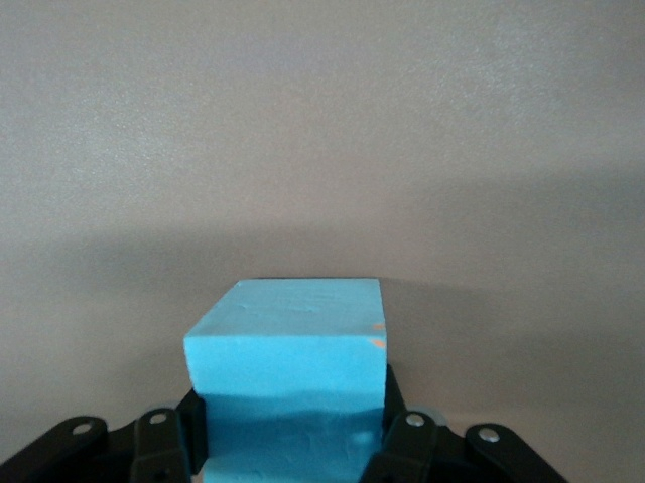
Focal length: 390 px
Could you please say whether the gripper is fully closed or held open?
Held open, around a block.

What's the depth of the spot at 520,356 in this frame, in millimetres? Format: JSON
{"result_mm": 173}

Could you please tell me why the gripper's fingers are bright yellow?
The gripper's fingers are actually black, not yellow.

closer to camera: the blue block at 287,386 or the spot at 460,340? Format: JSON
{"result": "blue block at 287,386"}

dist the blue block at 287,386 to the spot at 46,345, in millimetres? Format: JSON
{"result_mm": 148}

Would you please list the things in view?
A light blue block, black gripper fingers and a plain greyish surface.

What distance is the spot at 440,463 from the camera at, in millimetres? Format: JSON
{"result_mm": 103}

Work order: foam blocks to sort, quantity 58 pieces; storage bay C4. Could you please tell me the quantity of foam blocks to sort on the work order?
58 pieces

